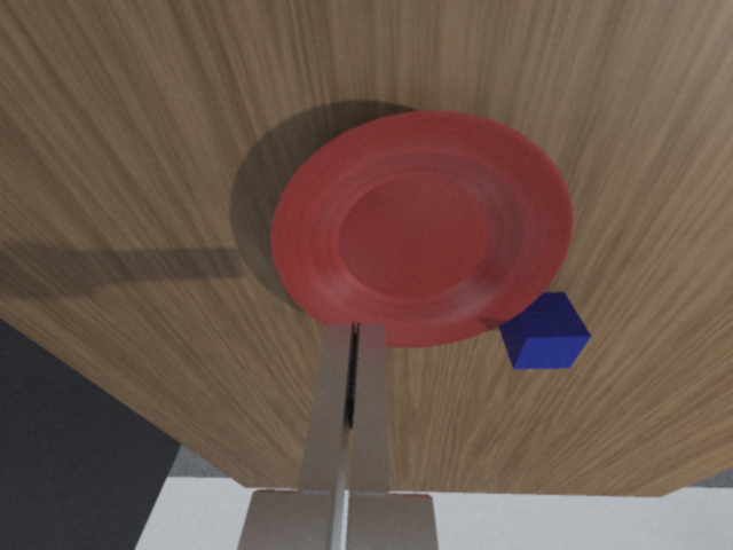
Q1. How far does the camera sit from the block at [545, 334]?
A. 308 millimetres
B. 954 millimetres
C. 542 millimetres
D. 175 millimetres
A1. D. 175 millimetres

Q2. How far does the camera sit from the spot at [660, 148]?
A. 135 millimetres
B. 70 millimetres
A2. A. 135 millimetres

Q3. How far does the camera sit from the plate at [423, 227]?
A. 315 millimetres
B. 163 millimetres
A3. B. 163 millimetres

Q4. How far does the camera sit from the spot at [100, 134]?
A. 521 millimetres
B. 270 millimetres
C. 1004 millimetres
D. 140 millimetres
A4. D. 140 millimetres

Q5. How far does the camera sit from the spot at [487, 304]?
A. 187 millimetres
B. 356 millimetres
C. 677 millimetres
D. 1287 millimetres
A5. A. 187 millimetres

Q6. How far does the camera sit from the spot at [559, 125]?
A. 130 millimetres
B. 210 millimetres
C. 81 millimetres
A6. A. 130 millimetres

